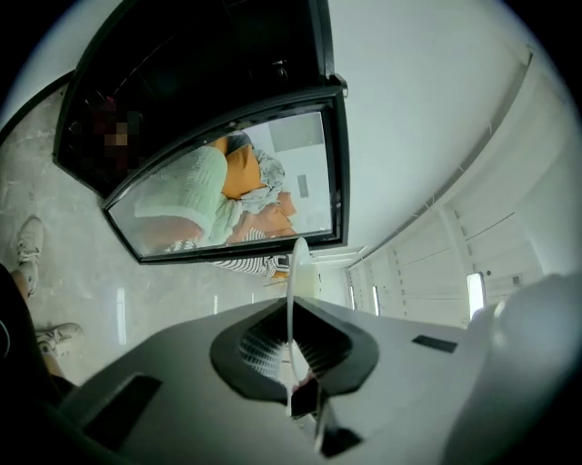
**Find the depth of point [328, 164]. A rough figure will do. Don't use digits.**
Eleven inches

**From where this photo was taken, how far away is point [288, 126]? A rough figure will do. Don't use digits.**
Nine inches

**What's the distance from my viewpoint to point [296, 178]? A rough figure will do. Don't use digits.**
Twelve inches

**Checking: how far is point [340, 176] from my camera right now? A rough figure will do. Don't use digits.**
Ten inches

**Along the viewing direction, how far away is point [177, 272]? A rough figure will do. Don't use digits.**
Thirty inches

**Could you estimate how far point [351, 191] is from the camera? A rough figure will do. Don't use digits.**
Forty-nine inches

